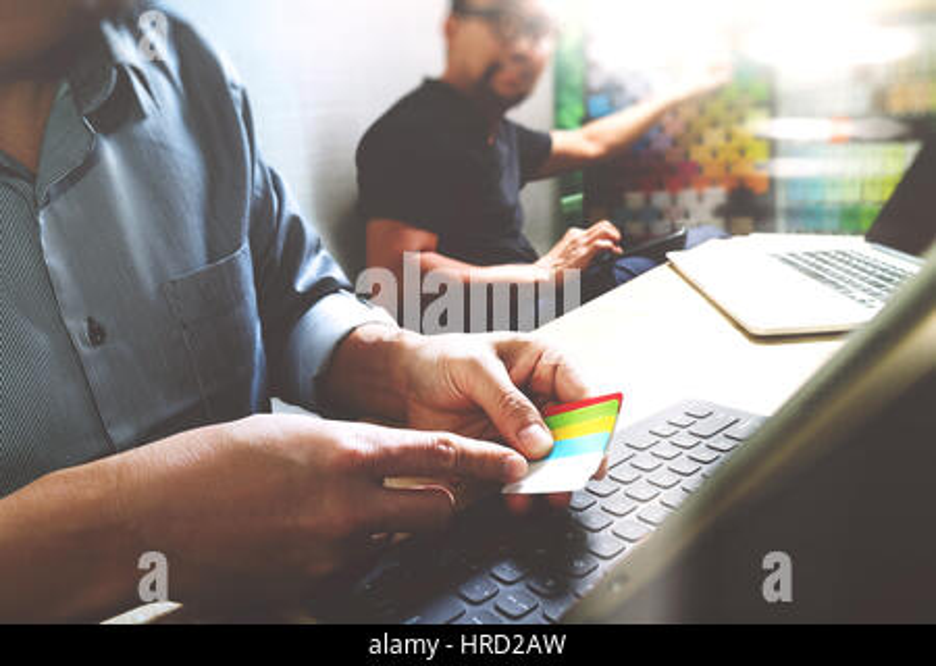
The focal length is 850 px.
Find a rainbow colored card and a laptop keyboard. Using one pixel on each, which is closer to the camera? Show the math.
Rainbow colored card: at (573, 446), depth: about 45.3 cm
Laptop keyboard: at (546, 540), depth: about 40.2 cm
Compare the depths: 40.2 < 45.3
Answer: laptop keyboard
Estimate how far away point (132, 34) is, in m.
0.670
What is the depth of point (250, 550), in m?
0.383
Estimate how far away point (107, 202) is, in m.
0.602
